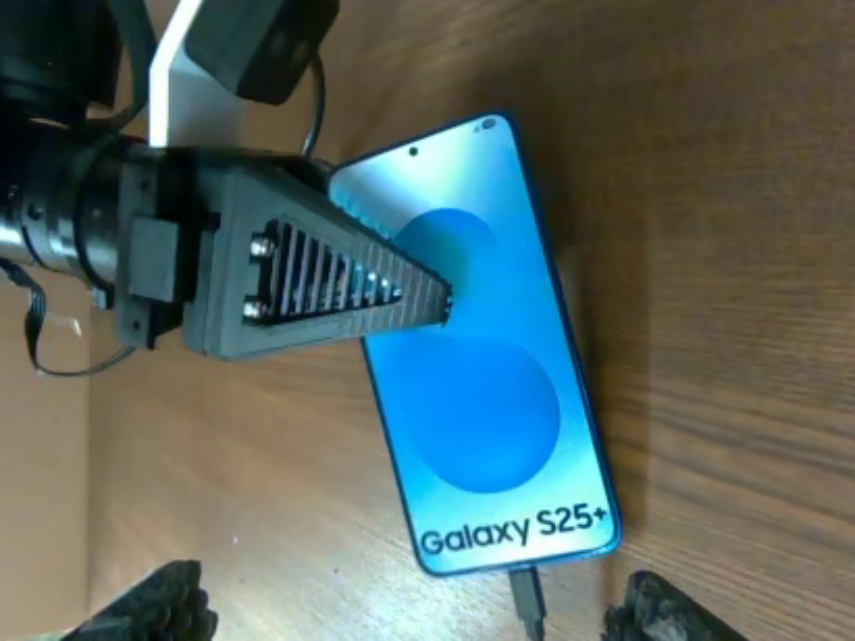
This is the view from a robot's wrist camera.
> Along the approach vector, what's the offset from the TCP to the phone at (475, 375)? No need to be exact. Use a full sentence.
In the gripper's forward direction, the gap from the tips to the phone at (475, 375) measures 14 centimetres.
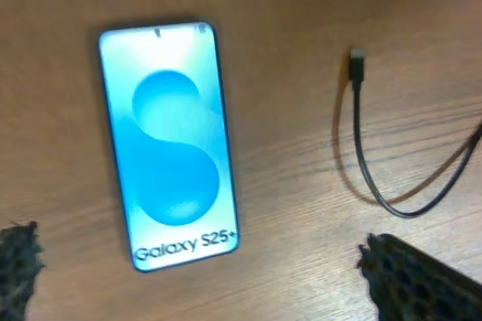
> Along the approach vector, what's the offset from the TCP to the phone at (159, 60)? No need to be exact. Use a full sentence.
In the gripper's forward direction, the gap from the tips to the phone at (159, 60) measures 15 centimetres.
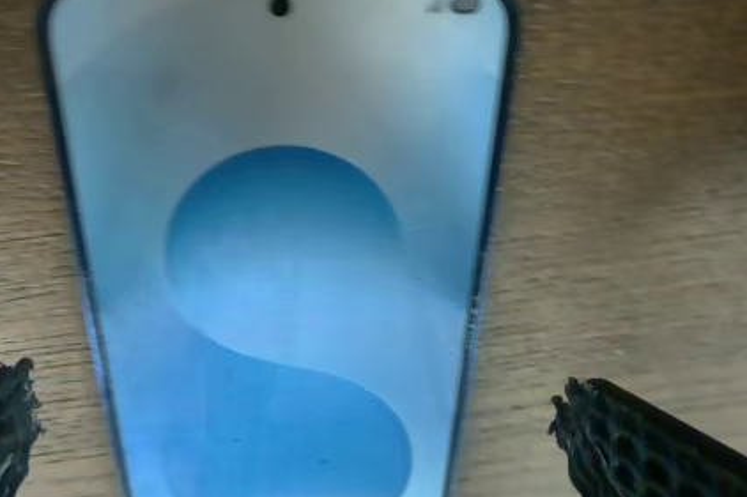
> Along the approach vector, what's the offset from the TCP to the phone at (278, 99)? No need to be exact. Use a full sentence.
In the gripper's forward direction, the gap from the tips to the phone at (278, 99) measures 2 centimetres.
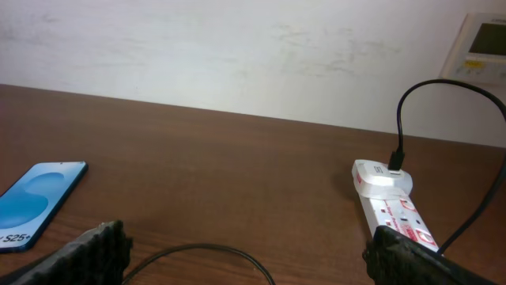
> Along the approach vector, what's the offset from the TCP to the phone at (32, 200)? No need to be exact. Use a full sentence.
In the gripper's forward direction, the gap from the tips to the phone at (32, 200) measures 19 centimetres.
